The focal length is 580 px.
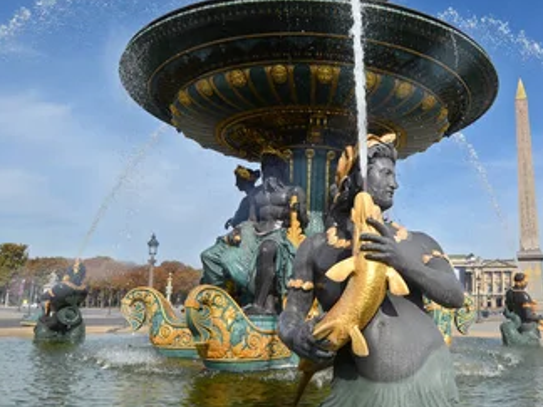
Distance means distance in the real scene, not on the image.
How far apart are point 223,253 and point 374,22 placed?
161 inches

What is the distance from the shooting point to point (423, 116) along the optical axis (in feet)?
32.4

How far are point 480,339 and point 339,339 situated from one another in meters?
16.6

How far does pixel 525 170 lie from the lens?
103ft

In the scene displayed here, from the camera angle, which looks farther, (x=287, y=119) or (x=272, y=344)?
(x=287, y=119)

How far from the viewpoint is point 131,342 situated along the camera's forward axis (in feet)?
47.6

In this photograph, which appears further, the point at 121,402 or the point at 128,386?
the point at 128,386

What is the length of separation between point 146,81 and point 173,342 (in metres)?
4.45

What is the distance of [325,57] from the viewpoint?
8.64 meters

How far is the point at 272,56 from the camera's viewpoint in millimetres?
8738

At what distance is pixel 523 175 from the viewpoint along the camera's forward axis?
3139cm

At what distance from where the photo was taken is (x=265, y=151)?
10.5 metres

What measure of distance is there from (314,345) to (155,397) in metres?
3.65

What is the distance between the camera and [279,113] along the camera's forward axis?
984 centimetres

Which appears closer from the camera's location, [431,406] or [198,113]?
[431,406]

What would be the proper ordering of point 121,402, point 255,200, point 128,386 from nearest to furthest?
point 121,402 → point 128,386 → point 255,200

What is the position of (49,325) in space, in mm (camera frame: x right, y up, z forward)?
(-5019, -2795, 14082)

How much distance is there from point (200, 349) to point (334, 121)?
4405 mm

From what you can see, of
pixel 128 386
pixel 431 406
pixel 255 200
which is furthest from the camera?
pixel 255 200

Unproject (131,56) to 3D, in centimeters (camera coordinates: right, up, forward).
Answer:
(-223, 240, 971)

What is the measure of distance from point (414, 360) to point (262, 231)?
6243 millimetres

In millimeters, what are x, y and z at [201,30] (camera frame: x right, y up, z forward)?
(-980, 2505, 8530)

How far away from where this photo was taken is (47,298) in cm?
1400
